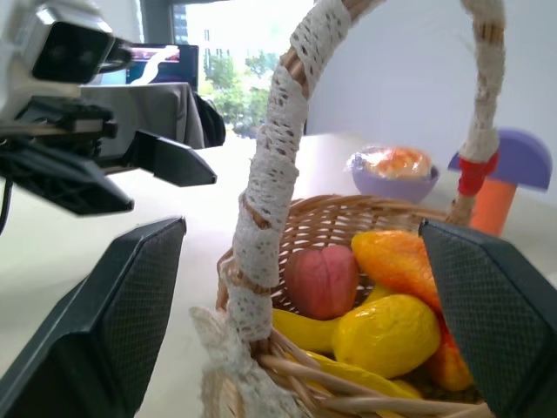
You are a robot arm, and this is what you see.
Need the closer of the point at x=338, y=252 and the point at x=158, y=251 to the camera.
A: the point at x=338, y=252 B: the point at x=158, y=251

B: the point at x=158, y=251

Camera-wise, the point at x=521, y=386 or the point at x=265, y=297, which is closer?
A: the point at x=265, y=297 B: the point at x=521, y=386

B: the point at x=521, y=386

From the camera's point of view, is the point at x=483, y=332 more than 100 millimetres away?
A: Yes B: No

B: No

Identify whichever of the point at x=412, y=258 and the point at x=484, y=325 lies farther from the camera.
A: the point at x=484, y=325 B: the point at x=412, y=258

B: the point at x=412, y=258

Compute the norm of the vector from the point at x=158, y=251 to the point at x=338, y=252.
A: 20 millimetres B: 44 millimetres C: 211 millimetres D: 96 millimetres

C: 211 millimetres

